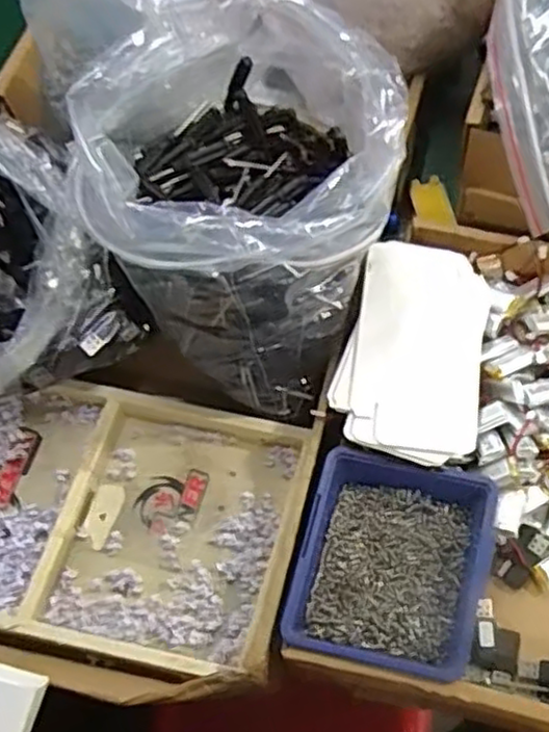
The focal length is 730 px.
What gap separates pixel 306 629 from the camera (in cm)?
47.1

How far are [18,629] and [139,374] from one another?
22.7cm

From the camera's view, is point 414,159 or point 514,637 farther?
point 414,159

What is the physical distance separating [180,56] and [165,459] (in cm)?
28.0

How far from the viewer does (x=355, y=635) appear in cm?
46.8

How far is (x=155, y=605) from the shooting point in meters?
0.52

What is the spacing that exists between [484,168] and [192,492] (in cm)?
35.4

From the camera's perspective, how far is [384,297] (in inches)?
22.18

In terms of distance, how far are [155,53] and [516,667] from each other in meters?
0.48

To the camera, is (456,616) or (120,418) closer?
(456,616)

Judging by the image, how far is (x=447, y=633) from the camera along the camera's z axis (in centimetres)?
45.7

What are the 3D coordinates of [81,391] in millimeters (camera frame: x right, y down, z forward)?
(-150, 26, 613)

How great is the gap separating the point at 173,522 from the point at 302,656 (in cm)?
15.7

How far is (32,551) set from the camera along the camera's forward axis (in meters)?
0.55

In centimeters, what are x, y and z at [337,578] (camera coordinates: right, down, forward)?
(4.3, 14.8, 48.8)

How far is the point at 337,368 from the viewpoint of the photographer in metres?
0.53

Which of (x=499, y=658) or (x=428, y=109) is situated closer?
(x=499, y=658)

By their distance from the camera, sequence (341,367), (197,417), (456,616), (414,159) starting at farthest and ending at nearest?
(414,159) > (197,417) > (341,367) > (456,616)

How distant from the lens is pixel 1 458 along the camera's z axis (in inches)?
23.60

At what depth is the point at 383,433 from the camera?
499 millimetres

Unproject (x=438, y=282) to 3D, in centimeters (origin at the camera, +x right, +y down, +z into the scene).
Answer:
(12.6, -6.1, 56.4)

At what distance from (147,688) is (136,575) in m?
0.09

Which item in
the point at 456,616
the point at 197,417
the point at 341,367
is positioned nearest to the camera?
the point at 456,616
